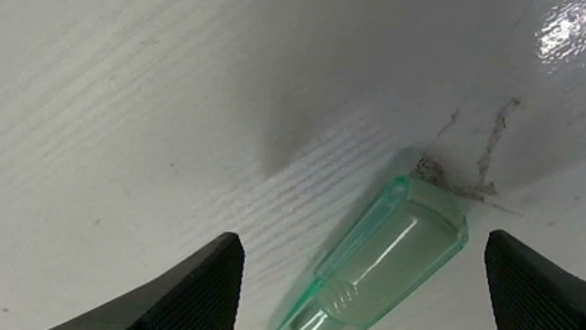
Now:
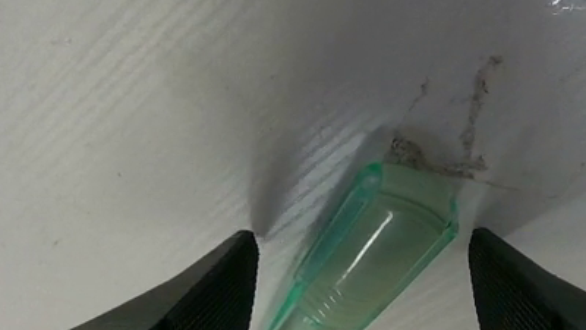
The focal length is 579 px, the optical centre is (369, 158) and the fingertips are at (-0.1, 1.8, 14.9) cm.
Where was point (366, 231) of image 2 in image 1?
[391, 233]
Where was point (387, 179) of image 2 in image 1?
[413, 190]
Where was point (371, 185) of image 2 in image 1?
[399, 193]
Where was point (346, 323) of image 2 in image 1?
[356, 319]
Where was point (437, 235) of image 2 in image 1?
[450, 243]
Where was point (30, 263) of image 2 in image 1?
[66, 240]
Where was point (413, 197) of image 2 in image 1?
[435, 208]
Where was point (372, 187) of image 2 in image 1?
[400, 195]
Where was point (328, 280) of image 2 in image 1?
[348, 277]
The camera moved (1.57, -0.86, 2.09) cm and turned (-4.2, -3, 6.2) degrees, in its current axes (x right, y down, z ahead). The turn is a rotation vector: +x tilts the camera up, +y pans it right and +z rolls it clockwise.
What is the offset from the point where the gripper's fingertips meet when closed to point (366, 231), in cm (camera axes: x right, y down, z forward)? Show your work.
Same point in image 1: (391, 233)
Lens distortion: small
Without the rotation = (391, 233) rotated by (4.2, 3, -6.2) degrees = (427, 186)
Parallax in x = 427 - 366 = 61 px
Pixels from centre = 427 - 369 = 58 px
Depth = (focal length * move right - pixels from centre * move ahead) / parallax = (579 * 1.57 - 58 * 2.09) / 61 = (909.03 - 121.22) / 61 = 787.81 / 61 = 12.9 cm
Right of the camera = (x - centre x) * depth / focal length = (366 - 369) * 12.9 / 579 = -0.1 cm
Down from the camera = (y - centre y) * depth / focal length = (231 - 158) * 12.9 / 579 = 1.6 cm
Offset = (right, down, depth) - fingertips = (-0.1, 1.6, 12.9) - (-0.1, 1.8, 14.9) = (0.0, -0.2, -2.0) cm
Between the fingers? maybe
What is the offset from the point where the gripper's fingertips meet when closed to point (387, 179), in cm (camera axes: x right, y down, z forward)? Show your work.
Same point in image 1: (413, 190)
Lens distortion: small
Without the rotation = (413, 190) rotated by (4.2, 3, -6.2) degrees = (444, 141)
Parallax in x = 444 - 387 = 57 px
Pixels from centre = 444 - 369 = 75 px
Depth = (focal length * move right - pixels from centre * move ahead) / parallax = (579 * 1.57 - 75 * 2.09) / 57 = (909.03 - 156.75) / 57 = 752.28 / 57 = 13.2 cm
Right of the camera = (x - centre x) * depth / focal length = (387 - 369) * 13.2 / 579 = 0.4 cm
Down from the camera = (y - centre y) * depth / focal length = (179 - 158) * 13.2 / 579 = 0.5 cm
Offset = (right, down, depth) - fingertips = (0.4, 0.5, 13.2) - (-0.1, 1.8, 14.9) = (0.5, -1.3, -1.7) cm
Between the fingers? no
